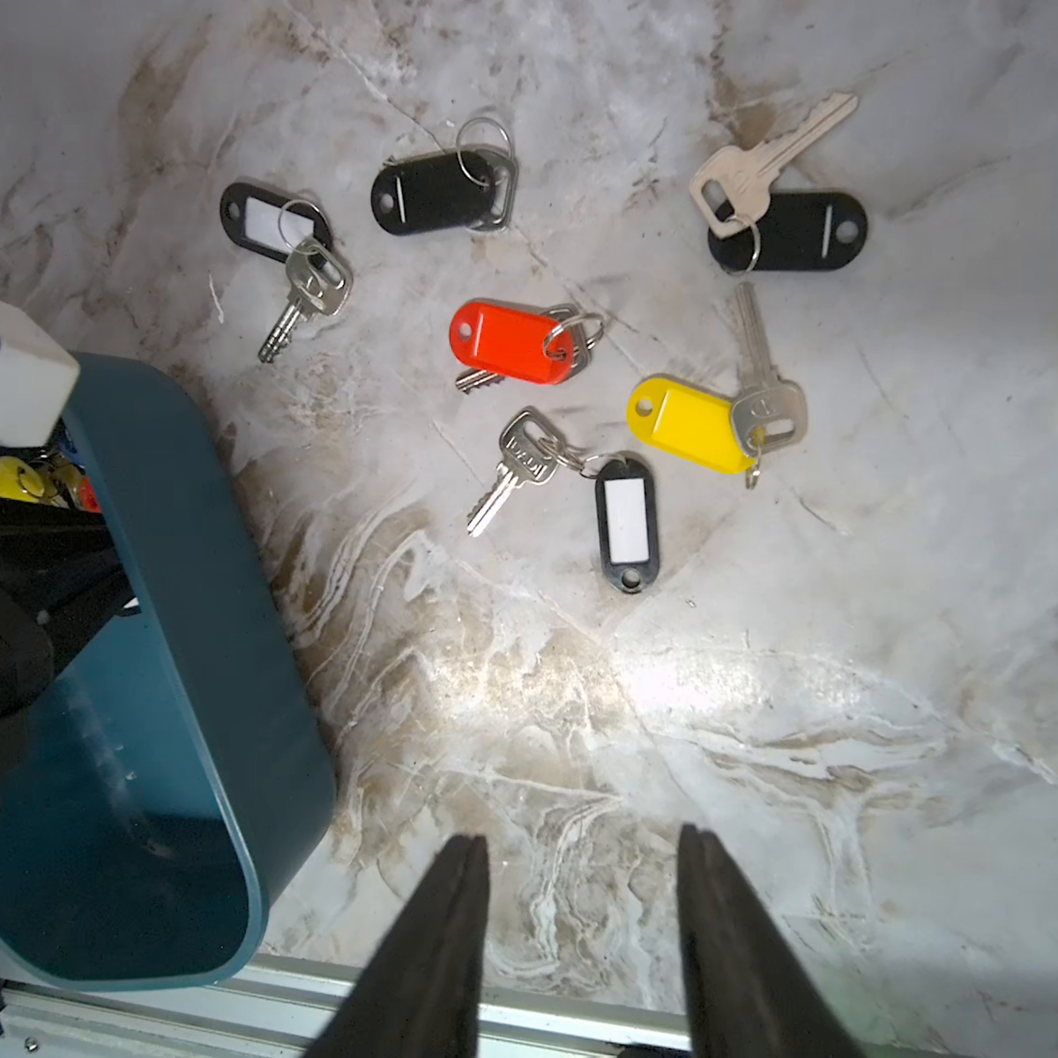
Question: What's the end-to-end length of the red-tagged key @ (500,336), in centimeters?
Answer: It comes to about 5.0 cm.

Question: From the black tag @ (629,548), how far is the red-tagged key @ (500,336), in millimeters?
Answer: ~87 mm

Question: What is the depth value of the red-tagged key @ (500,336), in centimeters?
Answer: Depth: 21.7 cm.

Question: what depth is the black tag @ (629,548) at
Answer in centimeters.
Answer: 22.3 cm, roughly.

